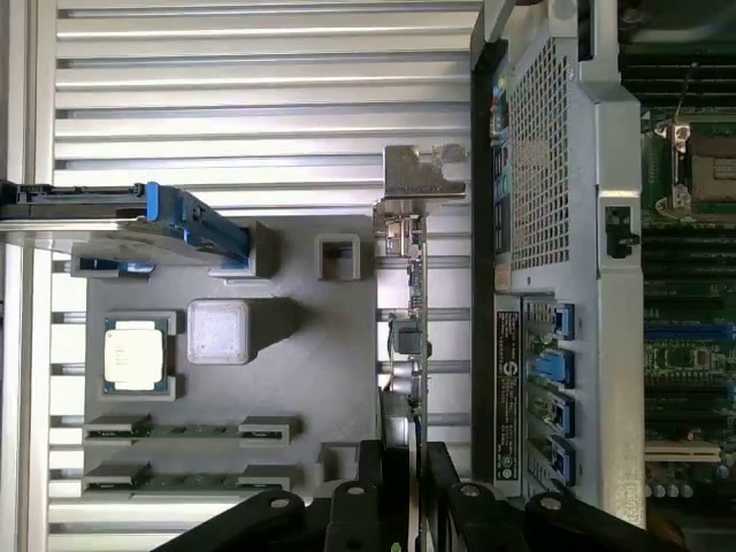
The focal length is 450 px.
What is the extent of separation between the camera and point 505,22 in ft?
0.881

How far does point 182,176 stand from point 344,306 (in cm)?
16.2

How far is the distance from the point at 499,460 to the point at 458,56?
0.988 ft

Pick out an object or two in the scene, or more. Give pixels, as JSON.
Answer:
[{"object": "gpu", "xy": [404, 334]}]

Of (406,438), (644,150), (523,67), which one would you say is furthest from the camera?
(644,150)

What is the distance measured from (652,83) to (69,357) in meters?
0.476

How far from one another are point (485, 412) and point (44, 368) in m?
0.334

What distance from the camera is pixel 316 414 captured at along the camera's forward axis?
330mm

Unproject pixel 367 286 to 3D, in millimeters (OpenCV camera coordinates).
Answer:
(0, 4, 336)

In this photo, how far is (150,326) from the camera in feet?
1.057

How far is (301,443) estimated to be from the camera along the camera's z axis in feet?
1.079

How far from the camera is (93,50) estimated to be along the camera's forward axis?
0.355m

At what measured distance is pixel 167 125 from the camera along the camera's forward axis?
35.1 centimetres

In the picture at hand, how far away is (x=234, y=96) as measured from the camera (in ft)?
1.150

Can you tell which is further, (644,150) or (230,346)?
(644,150)

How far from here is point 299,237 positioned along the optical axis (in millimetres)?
338

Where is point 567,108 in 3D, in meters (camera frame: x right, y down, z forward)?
(0.089, -0.077, 0.200)

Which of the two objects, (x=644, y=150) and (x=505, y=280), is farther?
(x=644, y=150)
